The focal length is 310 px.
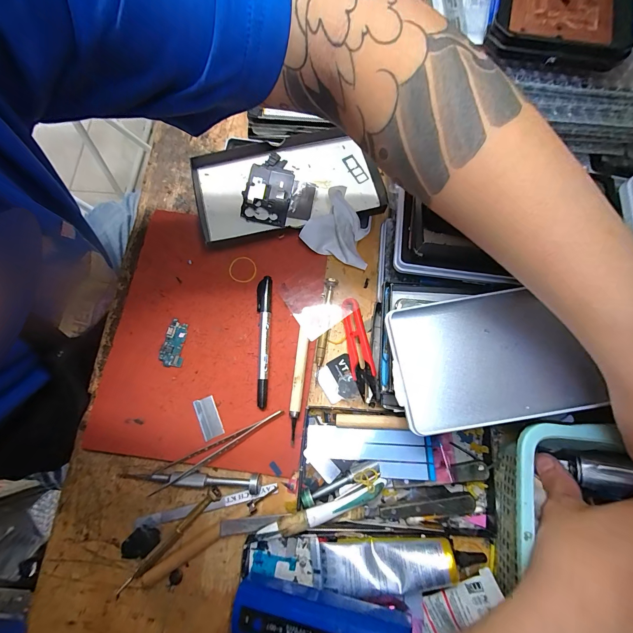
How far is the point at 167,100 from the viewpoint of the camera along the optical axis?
7.02 inches

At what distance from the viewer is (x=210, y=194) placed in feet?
1.10

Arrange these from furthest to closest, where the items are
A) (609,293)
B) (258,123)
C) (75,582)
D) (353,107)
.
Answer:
(258,123)
(75,582)
(353,107)
(609,293)

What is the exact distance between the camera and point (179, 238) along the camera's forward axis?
33.5 centimetres

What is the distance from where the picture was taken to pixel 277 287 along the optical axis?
0.32 meters

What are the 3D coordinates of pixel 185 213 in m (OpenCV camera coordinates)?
(-0.148, -0.116, 0.344)

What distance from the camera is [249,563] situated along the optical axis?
0.856 ft

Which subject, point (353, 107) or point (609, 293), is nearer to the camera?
point (609, 293)

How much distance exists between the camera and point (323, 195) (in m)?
0.34

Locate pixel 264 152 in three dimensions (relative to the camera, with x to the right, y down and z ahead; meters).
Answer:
(-0.059, -0.184, 0.345)

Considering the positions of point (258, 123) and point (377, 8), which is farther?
point (258, 123)

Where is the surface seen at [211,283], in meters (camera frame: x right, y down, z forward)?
(-0.111, -0.035, 0.324)

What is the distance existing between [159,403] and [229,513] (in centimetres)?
11.9

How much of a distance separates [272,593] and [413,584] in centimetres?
10.9

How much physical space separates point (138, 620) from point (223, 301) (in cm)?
27.8

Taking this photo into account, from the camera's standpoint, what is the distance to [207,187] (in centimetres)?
33.8

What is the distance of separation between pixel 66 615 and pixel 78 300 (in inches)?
10.58

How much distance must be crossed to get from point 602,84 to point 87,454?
509mm

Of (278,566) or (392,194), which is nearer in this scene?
(278,566)

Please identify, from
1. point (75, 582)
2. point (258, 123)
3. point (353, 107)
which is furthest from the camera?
point (258, 123)

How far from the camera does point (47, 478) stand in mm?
384

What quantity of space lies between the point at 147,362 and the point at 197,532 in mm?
160

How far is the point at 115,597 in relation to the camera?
25.6cm
